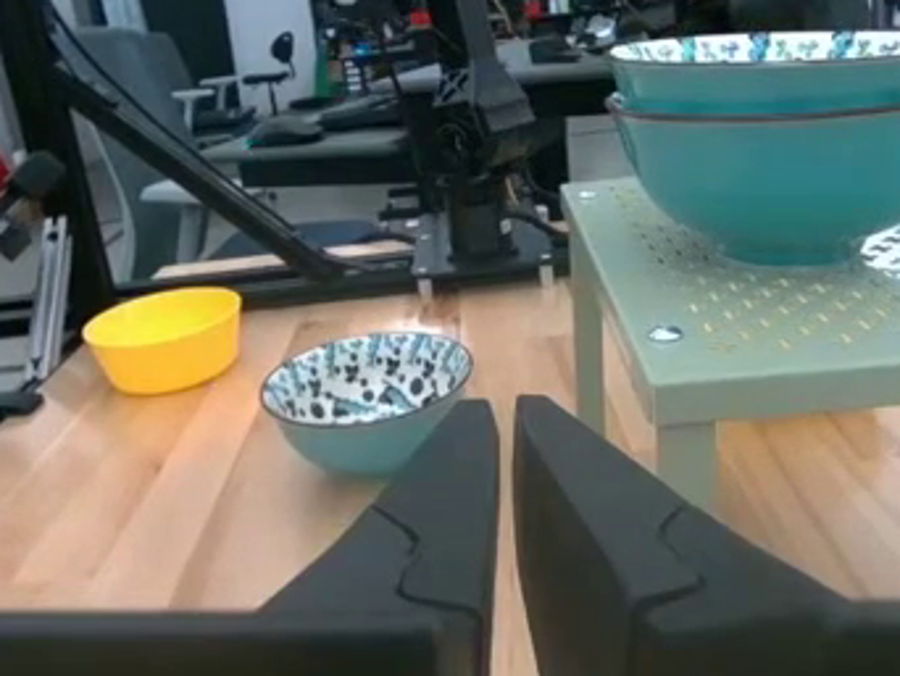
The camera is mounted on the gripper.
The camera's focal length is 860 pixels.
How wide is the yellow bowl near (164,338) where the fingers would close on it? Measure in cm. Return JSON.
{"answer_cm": 10}
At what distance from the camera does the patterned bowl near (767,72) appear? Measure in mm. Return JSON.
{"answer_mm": 229}
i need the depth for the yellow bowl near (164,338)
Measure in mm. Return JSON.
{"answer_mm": 609}
